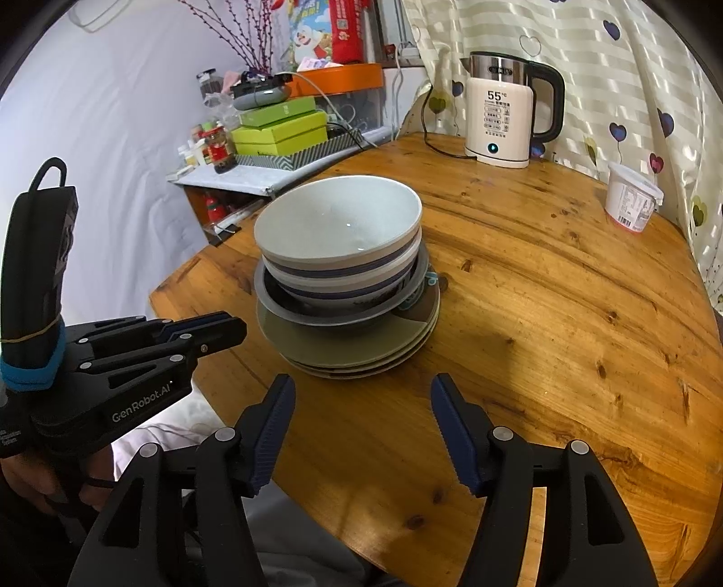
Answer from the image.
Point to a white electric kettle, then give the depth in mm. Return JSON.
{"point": [502, 117], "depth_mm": 374}
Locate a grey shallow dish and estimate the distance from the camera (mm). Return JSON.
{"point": [326, 314], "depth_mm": 168}
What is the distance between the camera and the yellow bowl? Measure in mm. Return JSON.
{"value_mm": null}
